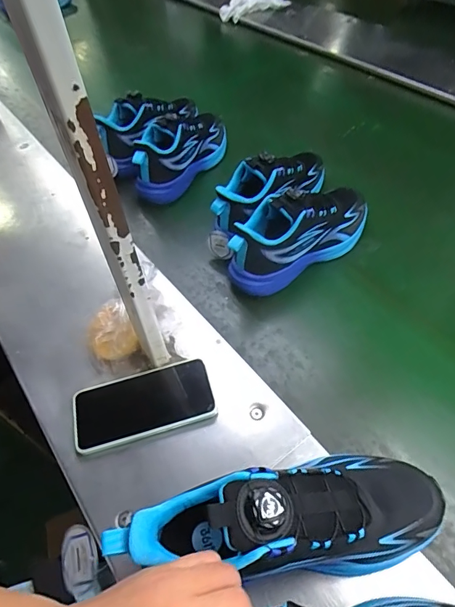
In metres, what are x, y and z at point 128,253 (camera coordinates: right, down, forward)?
(-0.087, -0.044, 0.361)

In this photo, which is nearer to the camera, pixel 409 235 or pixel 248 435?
pixel 248 435

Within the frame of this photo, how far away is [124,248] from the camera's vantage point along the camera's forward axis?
355 mm

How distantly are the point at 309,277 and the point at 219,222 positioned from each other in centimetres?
16.0

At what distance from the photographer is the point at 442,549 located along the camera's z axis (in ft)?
1.293

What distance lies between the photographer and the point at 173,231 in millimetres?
715

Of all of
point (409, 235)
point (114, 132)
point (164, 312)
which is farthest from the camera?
point (114, 132)

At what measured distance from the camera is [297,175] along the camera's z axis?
66.2cm

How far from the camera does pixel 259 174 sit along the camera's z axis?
2.000 feet

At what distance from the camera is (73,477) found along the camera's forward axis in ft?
1.426

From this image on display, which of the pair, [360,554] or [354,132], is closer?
[360,554]

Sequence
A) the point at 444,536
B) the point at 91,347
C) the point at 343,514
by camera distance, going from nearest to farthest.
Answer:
the point at 343,514 < the point at 444,536 < the point at 91,347

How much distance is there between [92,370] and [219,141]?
0.529m

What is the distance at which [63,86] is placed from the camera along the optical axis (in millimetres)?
244

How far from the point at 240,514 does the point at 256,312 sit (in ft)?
1.065

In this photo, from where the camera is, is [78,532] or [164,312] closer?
[78,532]

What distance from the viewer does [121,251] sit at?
35.4 centimetres

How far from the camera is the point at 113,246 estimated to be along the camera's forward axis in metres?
0.346

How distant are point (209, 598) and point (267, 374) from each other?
0.297m

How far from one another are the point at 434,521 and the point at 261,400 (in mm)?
201

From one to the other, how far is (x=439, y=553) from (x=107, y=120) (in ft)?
2.614

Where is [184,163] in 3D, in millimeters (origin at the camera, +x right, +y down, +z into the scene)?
(-78, -253, 739)

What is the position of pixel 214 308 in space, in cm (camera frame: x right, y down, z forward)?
(-1.9, 0.7, 59.2)
